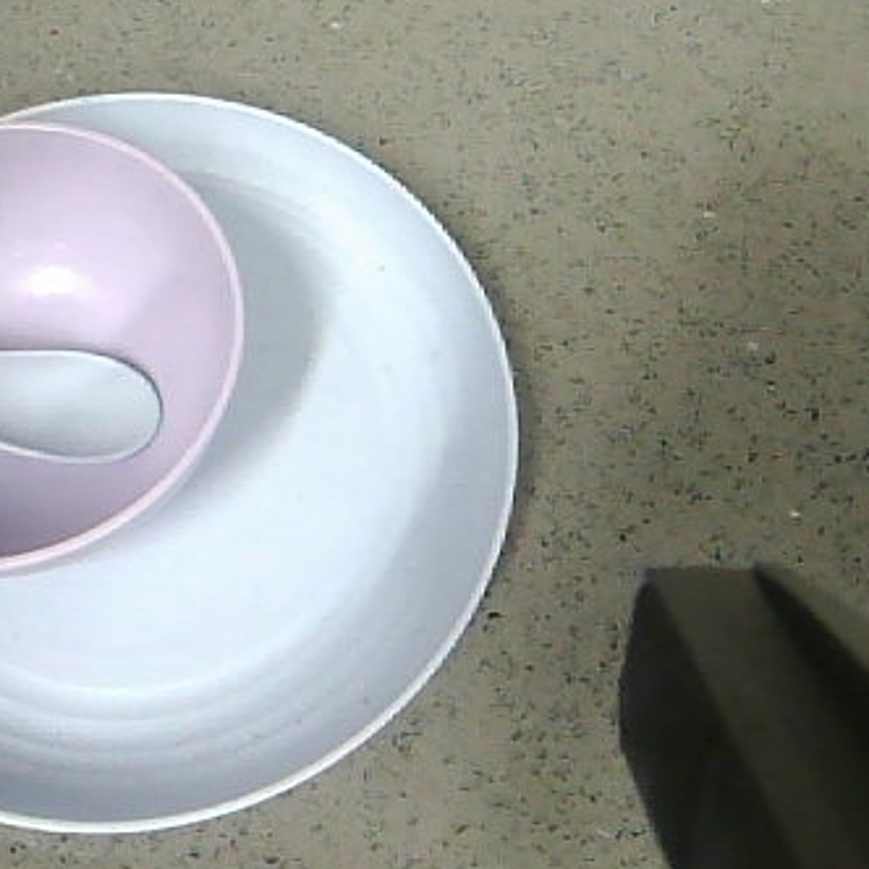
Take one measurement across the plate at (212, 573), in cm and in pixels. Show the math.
Physical size ≈ 21.5 cm
Edges: (168, 825), (292, 121)
Size in the image = √((292 - 168)² + (825 - 121)²) = 715 px
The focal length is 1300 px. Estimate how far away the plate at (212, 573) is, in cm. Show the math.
Depth = focal length · physical size / size in the image = 1300 · 21.5 / 715 = 39.1 cm
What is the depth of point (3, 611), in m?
0.370
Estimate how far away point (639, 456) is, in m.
0.397
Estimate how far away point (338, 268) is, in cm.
41.5
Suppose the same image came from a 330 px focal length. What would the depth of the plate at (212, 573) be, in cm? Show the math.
Depth = focal length · physical size / size in the image = 330 · 21.5 / 715 = 9.9 cm
